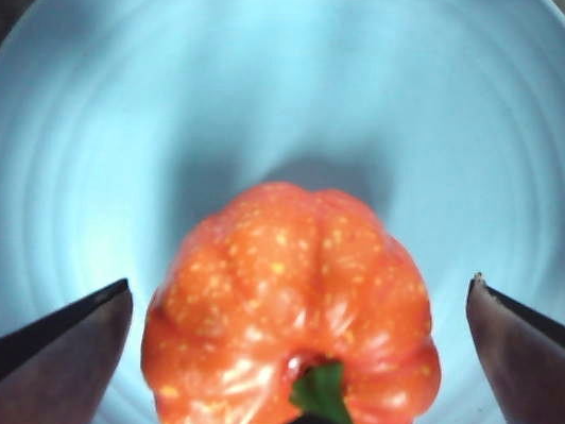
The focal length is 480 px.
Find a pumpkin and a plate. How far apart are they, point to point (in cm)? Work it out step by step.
Pumpkin: pixel (293, 308), depth ~ 11.0 cm
Plate: pixel (293, 73), depth ~ 16.2 cm
Difference across the image ~ 6.8 cm
Depth difference = 16.2 - 11.0 = 5.2 cm
Straight-line distance = sqrt(difference across the image**2 + depth difference**2) = sqrt(6.8**2 + 5.2**2) = 8.6 cm
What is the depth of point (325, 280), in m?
0.110
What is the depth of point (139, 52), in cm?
15.3
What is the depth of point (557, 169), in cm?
16.1
